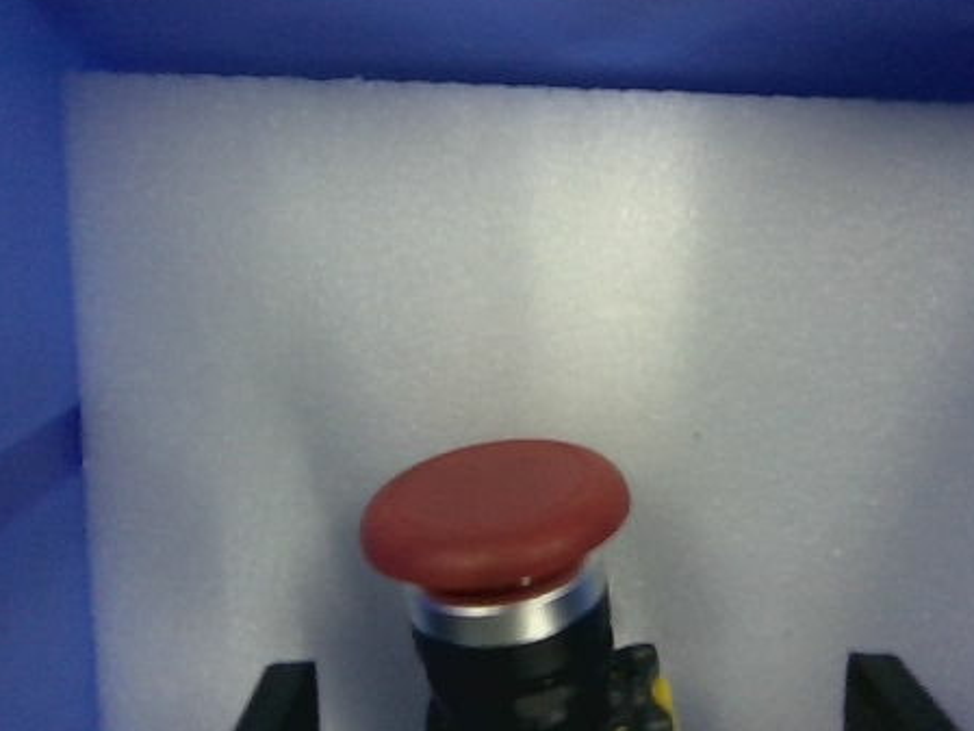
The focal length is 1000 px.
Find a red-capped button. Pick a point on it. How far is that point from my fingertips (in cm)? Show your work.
Where the fingertips would meet: pixel (579, 702), depth: about 16.0 cm
Red-capped button: pixel (502, 517), depth: about 14.0 cm
Forward = object depth - fingertip depth = 14.0 - 16.0 = -2.0 cm
Right of the fingertips: about -1.2 cm
Down from the fingertips: about -3.3 cm
Straight-line distance = sqrt(forward^2 + right^2 + down^2) = sqrt((-2.0)^2 + (-1.2)^2 + (-3.3)^2) = 4.0 cm
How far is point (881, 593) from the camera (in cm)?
16.8
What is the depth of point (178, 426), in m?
0.164
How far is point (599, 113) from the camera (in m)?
0.154
